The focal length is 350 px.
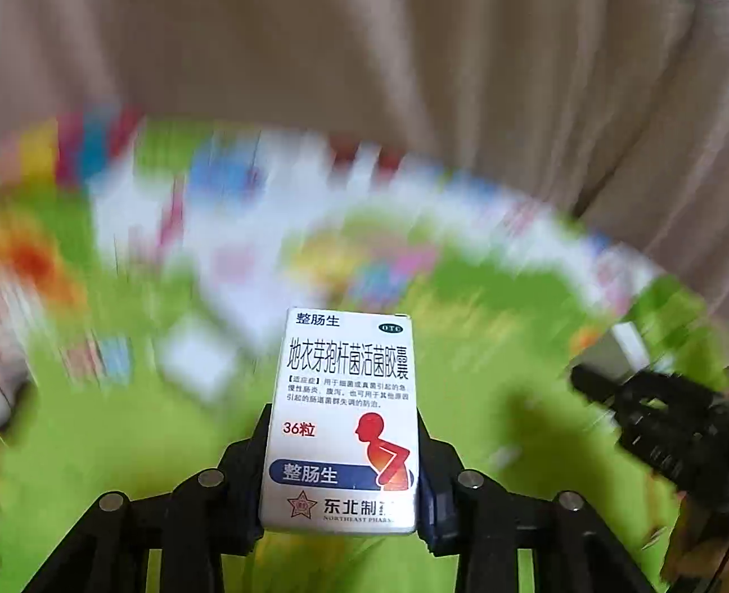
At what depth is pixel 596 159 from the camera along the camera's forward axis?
39.2 cm

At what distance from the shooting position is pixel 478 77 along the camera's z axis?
323mm

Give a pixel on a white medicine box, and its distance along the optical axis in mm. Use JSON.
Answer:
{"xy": [344, 417], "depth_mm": 90}

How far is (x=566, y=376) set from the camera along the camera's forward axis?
0.289m

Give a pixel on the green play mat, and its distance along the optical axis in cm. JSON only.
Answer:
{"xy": [118, 449], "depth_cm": 15.3}

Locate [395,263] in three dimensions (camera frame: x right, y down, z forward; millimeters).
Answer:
(32, -33, 355)

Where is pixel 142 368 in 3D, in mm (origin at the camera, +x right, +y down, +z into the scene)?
(-152, 48, 199)

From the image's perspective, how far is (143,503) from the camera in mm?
62

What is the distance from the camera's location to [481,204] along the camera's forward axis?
43.8 cm

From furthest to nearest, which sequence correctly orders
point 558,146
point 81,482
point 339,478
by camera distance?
point 558,146 → point 81,482 → point 339,478

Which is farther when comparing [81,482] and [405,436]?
[81,482]

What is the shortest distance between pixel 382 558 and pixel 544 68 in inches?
18.69

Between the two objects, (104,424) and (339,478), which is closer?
(339,478)

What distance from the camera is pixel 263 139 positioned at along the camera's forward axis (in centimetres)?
38.1

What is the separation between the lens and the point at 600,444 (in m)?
0.236

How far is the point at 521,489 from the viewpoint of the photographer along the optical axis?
19.6cm

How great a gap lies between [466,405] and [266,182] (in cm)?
32.5

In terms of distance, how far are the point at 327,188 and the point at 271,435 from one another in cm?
35.4

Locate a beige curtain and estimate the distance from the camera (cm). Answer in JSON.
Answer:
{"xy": [344, 34], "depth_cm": 27.6}

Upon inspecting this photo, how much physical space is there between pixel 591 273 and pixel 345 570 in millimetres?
488
